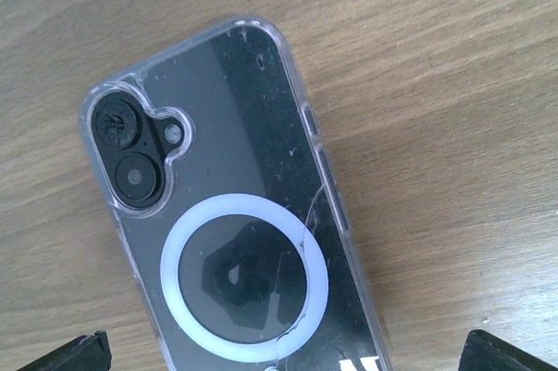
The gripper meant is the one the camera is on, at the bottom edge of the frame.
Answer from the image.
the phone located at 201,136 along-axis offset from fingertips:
4.5 centimetres
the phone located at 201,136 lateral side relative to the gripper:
left
